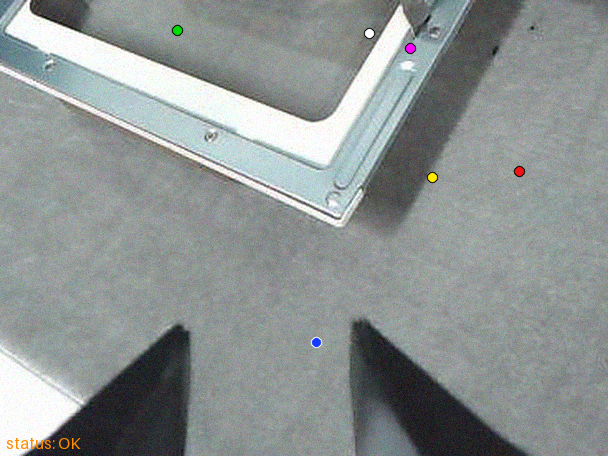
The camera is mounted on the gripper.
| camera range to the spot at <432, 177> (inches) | 14.6 |
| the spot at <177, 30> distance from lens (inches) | 17.8 |
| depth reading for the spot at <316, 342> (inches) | 14.0 |
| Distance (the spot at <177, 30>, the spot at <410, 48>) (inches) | 6.4 |
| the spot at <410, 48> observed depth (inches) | 14.3 |
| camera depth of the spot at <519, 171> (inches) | 14.1 |
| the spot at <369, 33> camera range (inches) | 16.2 |
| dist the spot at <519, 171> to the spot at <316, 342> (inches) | 5.0 |
